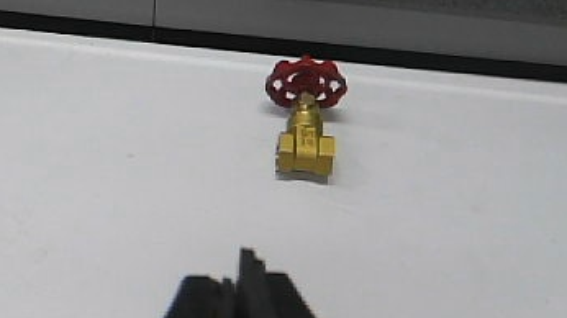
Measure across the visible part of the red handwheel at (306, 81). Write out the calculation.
True span ≈ 5.0 cm
Opposite edges: (267, 81), (344, 81)
Span in pixels = 344 - 267 = 77 px
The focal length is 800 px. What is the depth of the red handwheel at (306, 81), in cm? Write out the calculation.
Distance = focal length * true span / span in pixels = 800 * 5.0 / 77 = 51.9 cm
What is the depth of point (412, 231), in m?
0.466
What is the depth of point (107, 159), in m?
0.488
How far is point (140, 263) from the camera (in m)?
0.433
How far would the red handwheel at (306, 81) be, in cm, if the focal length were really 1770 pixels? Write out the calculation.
Distance = focal length * true span / span in pixels = 1770 * 5.0 / 77 = 114.9 cm
